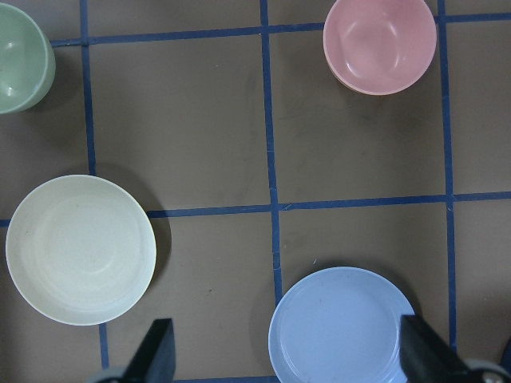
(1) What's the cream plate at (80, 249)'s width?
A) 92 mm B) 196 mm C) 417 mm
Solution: B) 196 mm
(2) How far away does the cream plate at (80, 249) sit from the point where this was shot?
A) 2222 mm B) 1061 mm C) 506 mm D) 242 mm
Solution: C) 506 mm
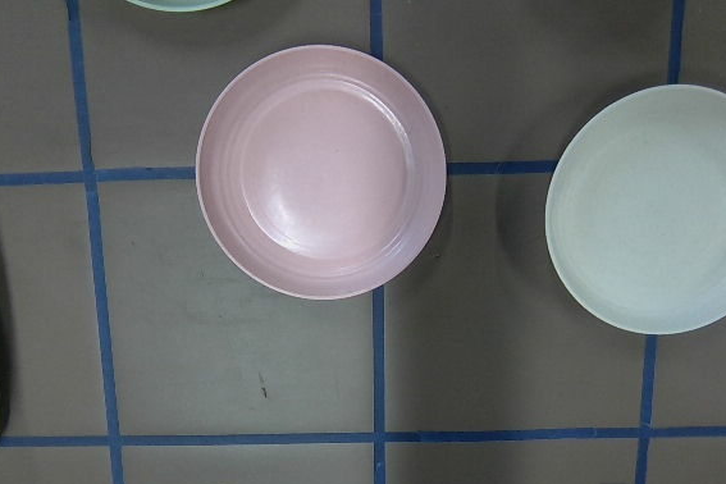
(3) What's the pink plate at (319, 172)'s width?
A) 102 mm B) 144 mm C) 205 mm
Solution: C) 205 mm
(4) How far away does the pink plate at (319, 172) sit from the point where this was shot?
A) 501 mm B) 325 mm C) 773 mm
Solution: A) 501 mm
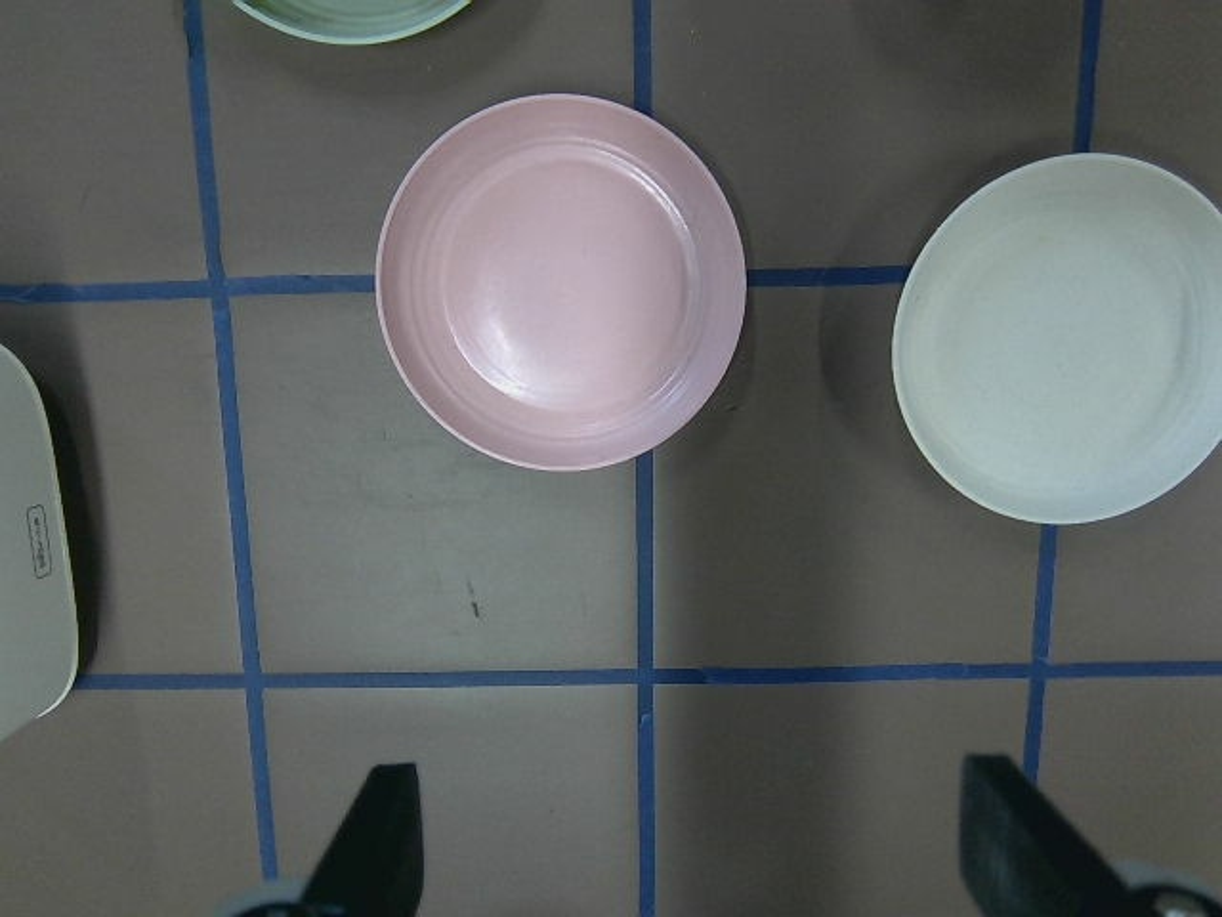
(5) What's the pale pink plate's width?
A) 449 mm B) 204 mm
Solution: B) 204 mm
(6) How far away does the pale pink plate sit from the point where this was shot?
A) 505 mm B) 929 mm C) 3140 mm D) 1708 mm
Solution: A) 505 mm
